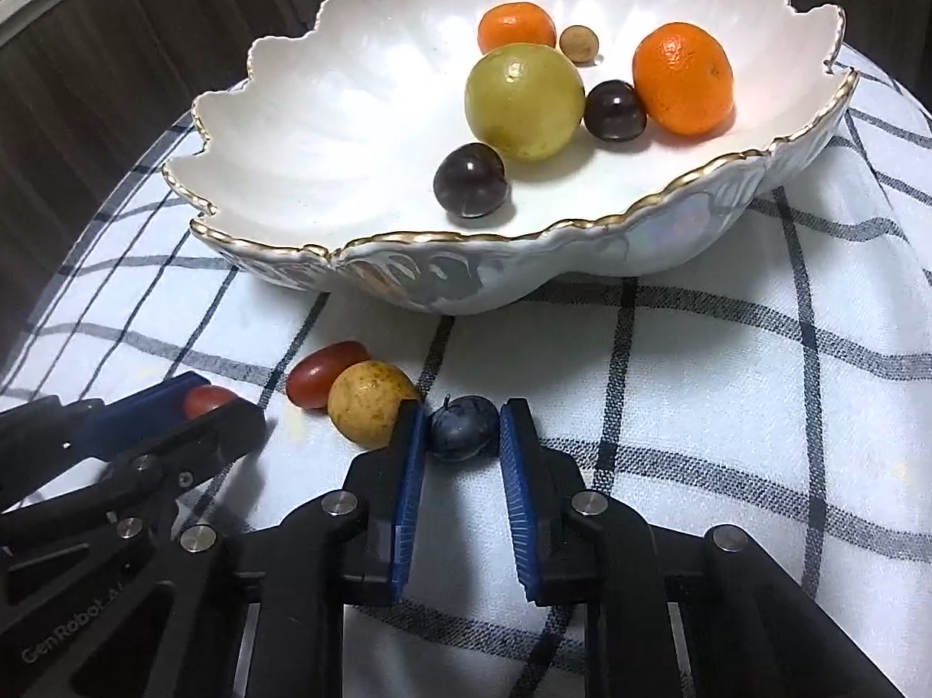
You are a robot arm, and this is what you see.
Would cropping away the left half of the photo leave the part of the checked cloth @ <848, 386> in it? yes
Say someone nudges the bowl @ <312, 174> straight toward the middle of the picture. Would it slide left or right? right
